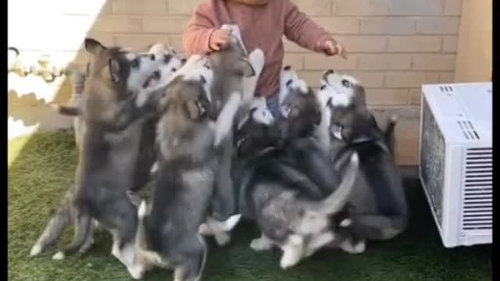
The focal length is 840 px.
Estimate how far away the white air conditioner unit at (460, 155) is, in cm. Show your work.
Edge pixels: (454, 83), (454, 247)
Real size ≈ 27.8 cm
Size in pixels = 247 − 83 = 164 px
Distance = focal length × real size ÷ size in pixels = 840 × 27.8 ÷ 164 = 142.4 cm
